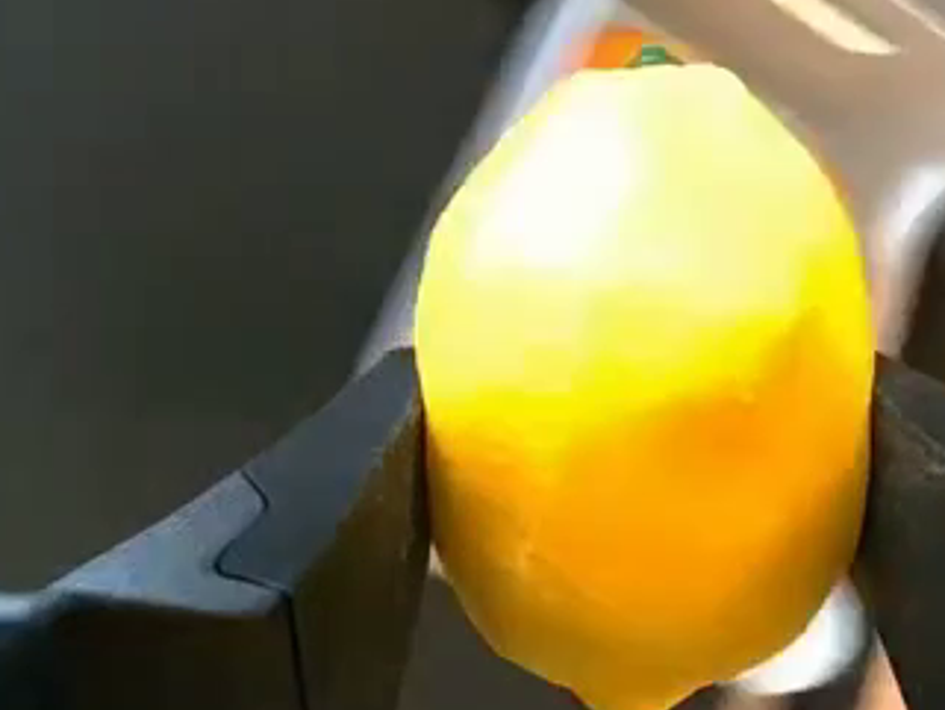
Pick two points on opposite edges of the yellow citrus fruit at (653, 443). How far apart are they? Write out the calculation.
Physical size ≈ 6.3 cm
Endpoints: (616, 71), (679, 698)
Size in pixels = sqrt((679 - 616)^2 + (698 - 71)^2) = 630 px
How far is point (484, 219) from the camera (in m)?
0.095
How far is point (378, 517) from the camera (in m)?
0.077
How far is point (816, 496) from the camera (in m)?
0.090
